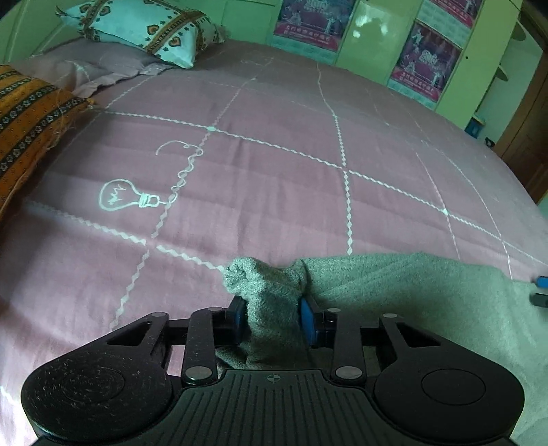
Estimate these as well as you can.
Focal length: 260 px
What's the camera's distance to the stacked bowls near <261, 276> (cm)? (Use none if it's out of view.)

none

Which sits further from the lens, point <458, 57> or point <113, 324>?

point <458, 57>

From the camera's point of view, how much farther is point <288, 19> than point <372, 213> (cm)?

82.8

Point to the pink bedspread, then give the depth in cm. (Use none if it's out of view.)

<274, 178>, 22.8 cm

